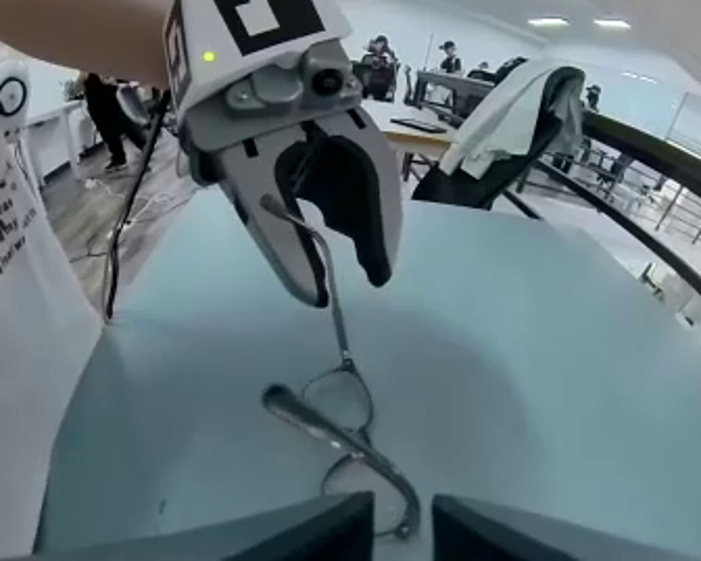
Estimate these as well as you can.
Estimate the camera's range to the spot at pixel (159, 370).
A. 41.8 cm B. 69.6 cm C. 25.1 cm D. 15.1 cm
C. 25.1 cm
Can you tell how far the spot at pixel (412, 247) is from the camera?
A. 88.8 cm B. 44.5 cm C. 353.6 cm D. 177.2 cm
B. 44.5 cm
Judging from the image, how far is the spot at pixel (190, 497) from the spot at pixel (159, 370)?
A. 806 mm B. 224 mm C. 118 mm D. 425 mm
C. 118 mm
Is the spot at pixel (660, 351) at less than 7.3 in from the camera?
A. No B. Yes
A. No
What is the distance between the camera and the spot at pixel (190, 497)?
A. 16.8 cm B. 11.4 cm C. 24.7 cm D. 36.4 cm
A. 16.8 cm
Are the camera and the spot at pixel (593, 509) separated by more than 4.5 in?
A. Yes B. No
A. Yes
